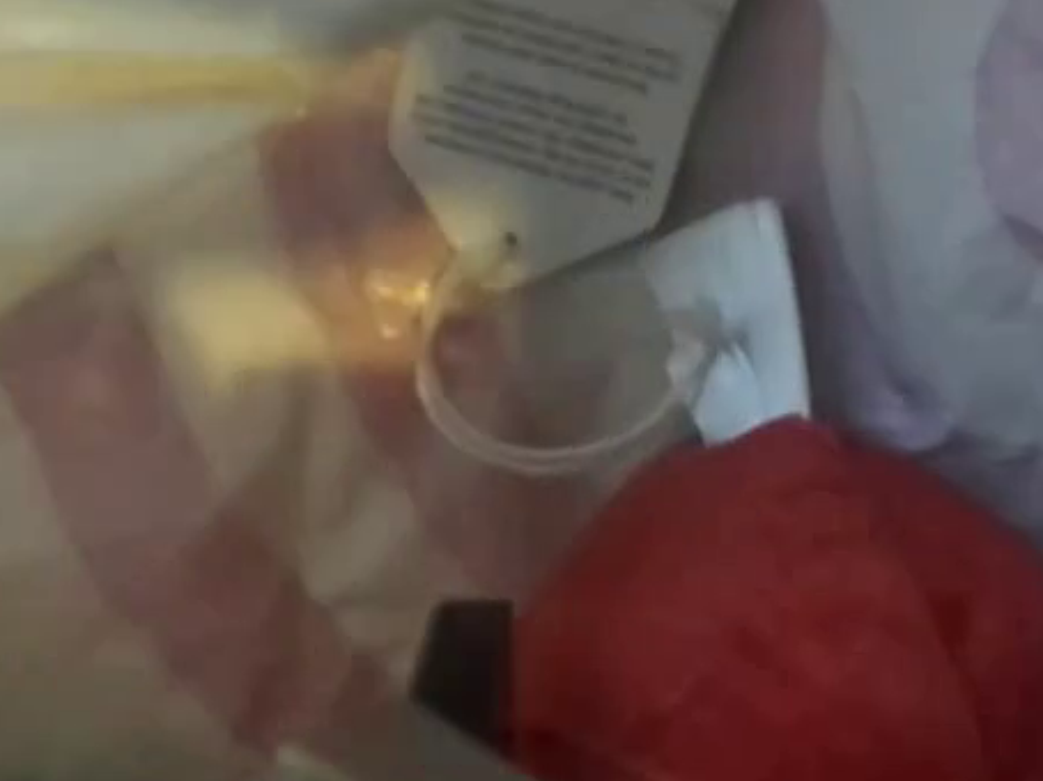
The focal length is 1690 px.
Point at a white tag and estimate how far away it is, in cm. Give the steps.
Pixel: (559, 67)
Endpoints: (443, 18), (692, 106)
Size in the image = sqrt((692 - 443)**2 + (106 - 18)**2) = 264 px
Physical size ~ 3.0 cm
Distance from the camera = focal length * physical size / size in the image = 1690 * 3.0 / 264 = 19.2 cm
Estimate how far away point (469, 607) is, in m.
0.148
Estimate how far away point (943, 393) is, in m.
0.201
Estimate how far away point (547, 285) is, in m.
0.203
